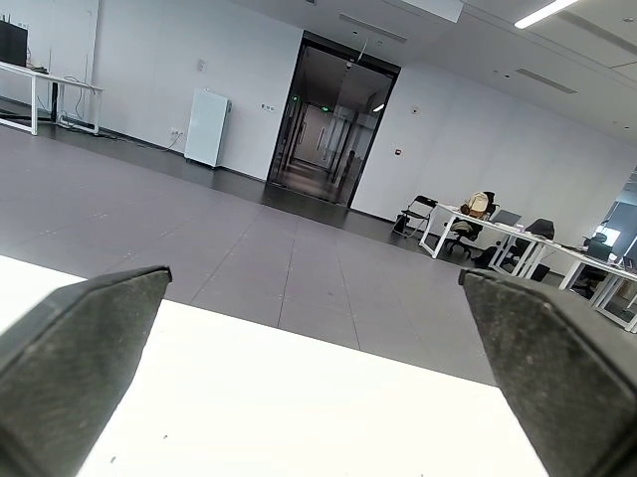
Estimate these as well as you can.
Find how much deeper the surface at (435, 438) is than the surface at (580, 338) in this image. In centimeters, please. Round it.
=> 27 cm, approximately.
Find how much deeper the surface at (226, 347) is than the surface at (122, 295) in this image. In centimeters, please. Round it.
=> 28 cm, approximately.
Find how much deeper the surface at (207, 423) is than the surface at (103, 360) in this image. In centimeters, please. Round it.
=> 19 cm, approximately.
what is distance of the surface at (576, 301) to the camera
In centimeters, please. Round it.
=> The camera is 6 cm from the surface at (576, 301).
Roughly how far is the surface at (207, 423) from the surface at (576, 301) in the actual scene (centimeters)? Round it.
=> I'd say 28 cm.
